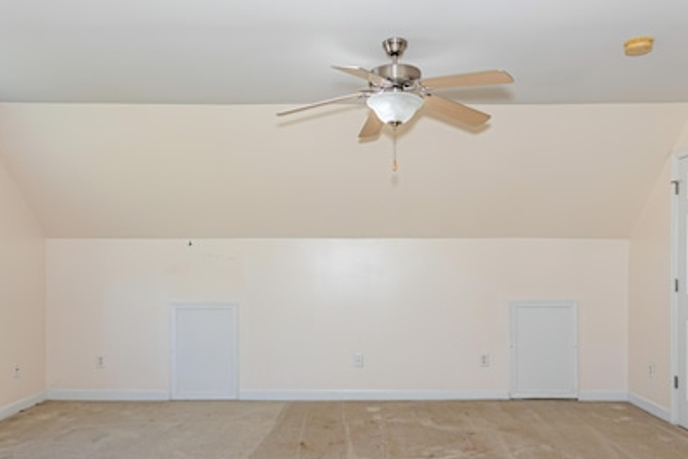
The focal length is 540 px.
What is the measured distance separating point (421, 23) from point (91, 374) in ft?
13.5

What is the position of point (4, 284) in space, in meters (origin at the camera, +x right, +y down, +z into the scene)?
(-2.71, 0.44, 4.16)

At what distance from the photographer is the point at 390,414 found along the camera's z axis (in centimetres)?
441

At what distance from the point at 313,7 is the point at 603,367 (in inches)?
163

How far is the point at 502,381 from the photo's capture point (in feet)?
16.2

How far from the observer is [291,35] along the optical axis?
108 inches

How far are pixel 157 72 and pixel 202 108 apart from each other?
71 cm

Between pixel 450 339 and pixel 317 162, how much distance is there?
6.67ft

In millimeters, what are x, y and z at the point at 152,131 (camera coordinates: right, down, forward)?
(-1452, -734, 4056)

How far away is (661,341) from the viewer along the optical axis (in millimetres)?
4416

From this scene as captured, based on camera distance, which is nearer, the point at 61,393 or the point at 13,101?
the point at 13,101

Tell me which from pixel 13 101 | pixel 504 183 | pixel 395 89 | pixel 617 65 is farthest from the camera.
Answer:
pixel 504 183

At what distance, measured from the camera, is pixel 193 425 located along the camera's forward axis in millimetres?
4052

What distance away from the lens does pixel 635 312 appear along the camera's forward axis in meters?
4.85

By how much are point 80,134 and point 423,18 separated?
2800 mm

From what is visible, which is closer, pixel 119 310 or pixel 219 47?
pixel 219 47

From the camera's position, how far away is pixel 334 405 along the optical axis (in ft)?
15.3

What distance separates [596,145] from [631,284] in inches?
56.6

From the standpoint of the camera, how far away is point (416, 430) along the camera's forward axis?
157 inches

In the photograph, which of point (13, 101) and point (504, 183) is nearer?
point (13, 101)

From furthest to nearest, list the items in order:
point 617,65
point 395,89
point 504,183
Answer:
point 504,183 > point 617,65 > point 395,89

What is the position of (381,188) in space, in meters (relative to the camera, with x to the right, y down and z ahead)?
(0.30, -0.33, 4.55)

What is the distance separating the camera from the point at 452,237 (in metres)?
4.98
